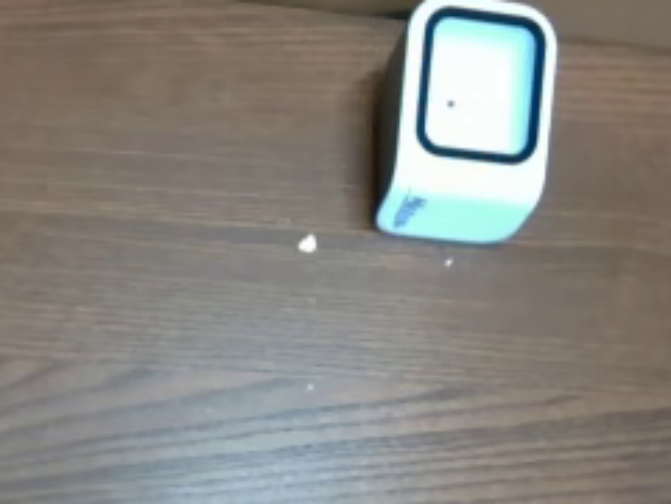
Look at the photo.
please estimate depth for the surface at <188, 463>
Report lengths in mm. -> 489 millimetres
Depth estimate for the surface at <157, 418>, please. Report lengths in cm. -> 49.5 centimetres
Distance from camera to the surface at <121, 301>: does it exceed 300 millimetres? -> yes
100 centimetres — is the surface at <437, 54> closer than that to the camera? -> yes
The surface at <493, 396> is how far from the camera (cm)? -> 55.2 centimetres
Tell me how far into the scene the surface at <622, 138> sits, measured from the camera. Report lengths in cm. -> 64.9 centimetres
